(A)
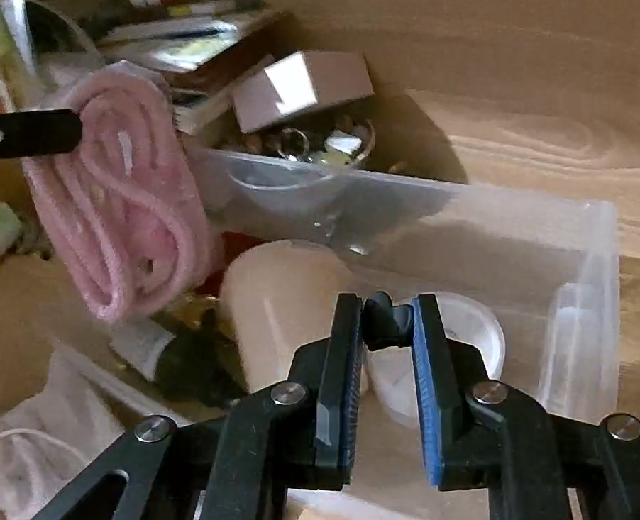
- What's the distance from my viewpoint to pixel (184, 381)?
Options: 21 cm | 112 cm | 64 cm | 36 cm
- 21 cm
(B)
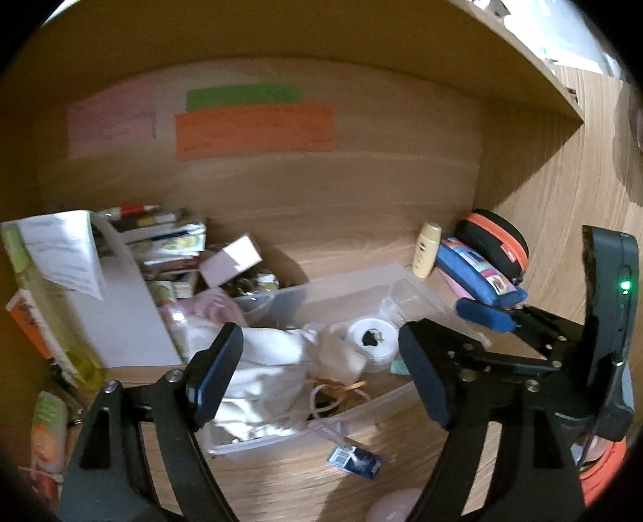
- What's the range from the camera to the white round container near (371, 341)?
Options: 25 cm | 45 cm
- 25 cm
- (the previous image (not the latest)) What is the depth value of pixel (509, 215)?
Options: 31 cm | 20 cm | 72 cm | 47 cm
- 20 cm
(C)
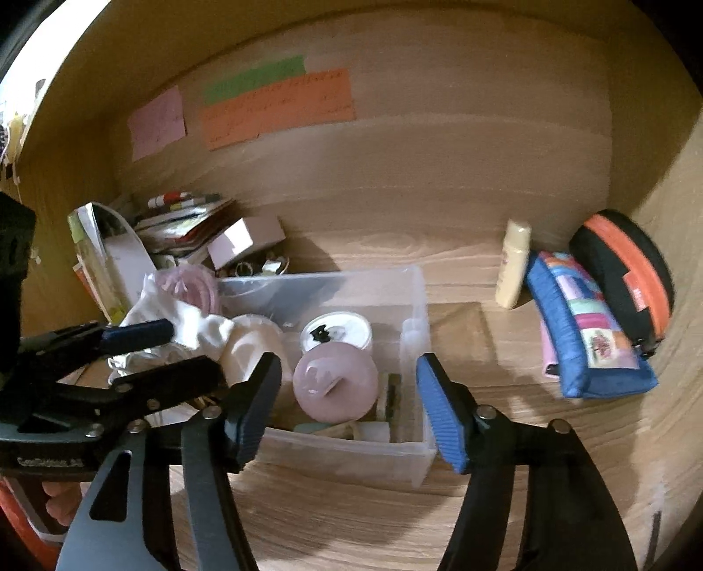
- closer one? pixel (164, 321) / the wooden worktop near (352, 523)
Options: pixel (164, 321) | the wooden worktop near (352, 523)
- the wooden worktop near (352, 523)
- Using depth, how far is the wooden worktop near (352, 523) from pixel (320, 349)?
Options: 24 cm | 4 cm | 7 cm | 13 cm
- 13 cm
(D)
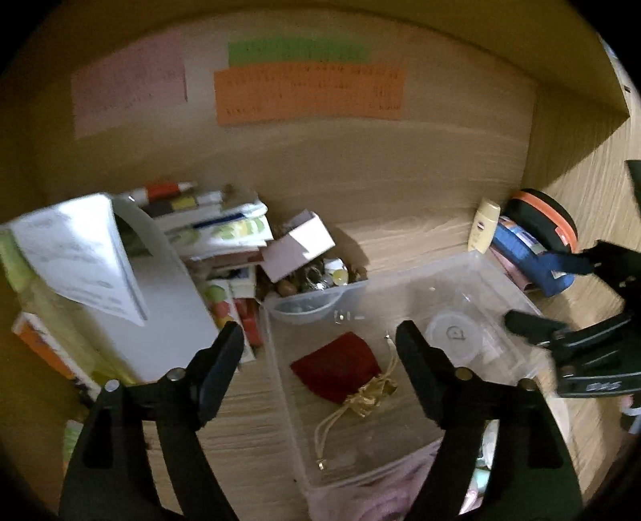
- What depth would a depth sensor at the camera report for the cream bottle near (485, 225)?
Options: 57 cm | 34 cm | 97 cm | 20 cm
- 34 cm
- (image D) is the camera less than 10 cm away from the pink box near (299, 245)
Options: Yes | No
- No
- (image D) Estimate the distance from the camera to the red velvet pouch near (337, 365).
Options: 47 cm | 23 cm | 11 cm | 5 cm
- 23 cm
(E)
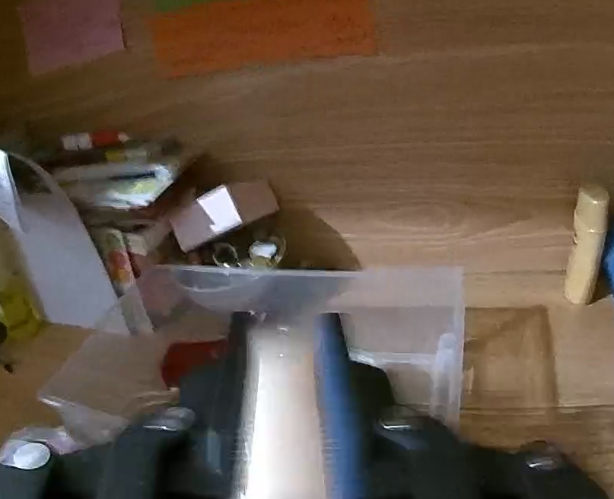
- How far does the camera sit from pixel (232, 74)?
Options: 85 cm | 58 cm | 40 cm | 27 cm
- 40 cm
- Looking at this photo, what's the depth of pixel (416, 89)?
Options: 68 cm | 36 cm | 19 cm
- 36 cm
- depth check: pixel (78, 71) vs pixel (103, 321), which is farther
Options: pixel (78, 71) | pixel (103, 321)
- pixel (78, 71)
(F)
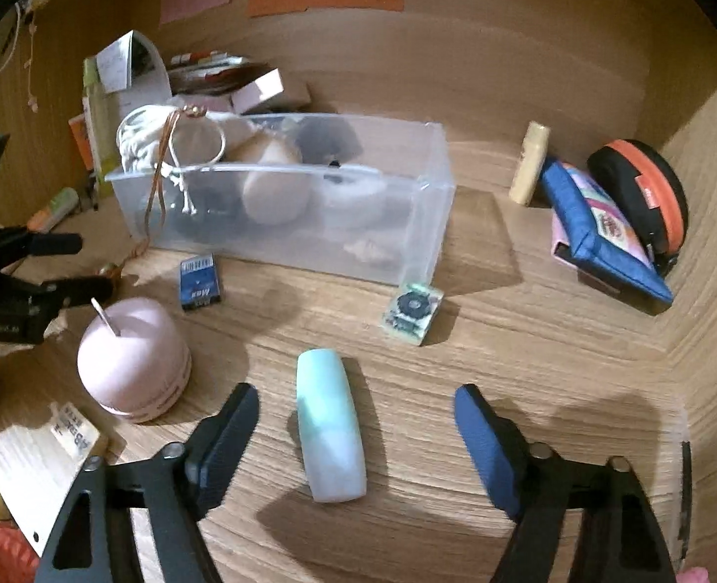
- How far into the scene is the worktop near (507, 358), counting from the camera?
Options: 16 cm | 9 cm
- 16 cm
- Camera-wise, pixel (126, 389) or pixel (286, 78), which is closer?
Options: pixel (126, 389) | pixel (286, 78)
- pixel (126, 389)
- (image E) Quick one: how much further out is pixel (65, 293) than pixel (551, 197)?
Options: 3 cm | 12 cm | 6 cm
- 6 cm
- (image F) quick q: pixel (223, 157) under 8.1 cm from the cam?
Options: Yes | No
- No
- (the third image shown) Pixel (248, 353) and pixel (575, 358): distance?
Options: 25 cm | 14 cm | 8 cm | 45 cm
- 25 cm
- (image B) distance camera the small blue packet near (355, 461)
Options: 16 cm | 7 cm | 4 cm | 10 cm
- 16 cm
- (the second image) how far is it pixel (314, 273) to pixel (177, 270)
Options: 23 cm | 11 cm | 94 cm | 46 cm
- 23 cm
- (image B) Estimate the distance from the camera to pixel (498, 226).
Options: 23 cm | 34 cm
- 34 cm
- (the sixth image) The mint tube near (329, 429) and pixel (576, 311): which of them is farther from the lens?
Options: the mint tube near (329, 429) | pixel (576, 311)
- pixel (576, 311)
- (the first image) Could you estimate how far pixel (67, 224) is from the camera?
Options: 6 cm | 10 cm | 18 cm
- 18 cm
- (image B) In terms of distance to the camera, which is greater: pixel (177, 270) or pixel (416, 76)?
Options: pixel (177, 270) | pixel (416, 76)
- pixel (416, 76)
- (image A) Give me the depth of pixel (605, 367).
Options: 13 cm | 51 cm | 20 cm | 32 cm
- 13 cm
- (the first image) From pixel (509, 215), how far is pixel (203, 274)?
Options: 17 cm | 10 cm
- 17 cm
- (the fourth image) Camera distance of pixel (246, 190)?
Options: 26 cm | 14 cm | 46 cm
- 26 cm
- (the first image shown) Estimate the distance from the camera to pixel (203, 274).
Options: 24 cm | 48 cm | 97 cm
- 24 cm
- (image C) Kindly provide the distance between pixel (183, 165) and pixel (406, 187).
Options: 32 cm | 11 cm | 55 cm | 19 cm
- 32 cm
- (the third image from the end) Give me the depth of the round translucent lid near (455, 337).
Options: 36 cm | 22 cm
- 22 cm
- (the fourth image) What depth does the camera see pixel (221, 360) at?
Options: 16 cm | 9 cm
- 9 cm
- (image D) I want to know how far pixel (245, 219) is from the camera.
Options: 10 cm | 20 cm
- 20 cm
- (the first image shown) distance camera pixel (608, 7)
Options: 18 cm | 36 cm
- 18 cm
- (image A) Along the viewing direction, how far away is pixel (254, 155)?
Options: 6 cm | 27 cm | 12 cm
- 27 cm
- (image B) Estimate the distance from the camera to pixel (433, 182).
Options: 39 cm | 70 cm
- 39 cm
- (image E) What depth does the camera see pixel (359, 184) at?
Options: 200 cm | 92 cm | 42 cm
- 42 cm
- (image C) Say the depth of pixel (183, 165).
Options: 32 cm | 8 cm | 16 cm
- 32 cm
